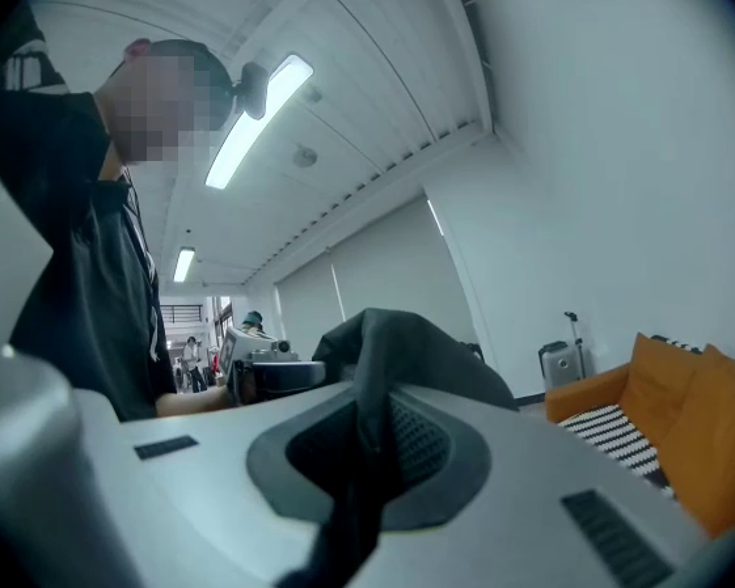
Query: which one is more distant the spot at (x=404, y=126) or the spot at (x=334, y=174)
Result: The spot at (x=334, y=174)
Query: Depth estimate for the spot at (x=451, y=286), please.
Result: 1.89 m
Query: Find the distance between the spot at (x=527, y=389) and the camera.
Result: 1.36 m
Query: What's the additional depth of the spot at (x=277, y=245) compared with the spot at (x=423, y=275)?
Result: 0.86 m
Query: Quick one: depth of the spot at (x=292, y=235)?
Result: 2.75 m
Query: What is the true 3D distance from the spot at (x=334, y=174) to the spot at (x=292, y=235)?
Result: 1.22 m
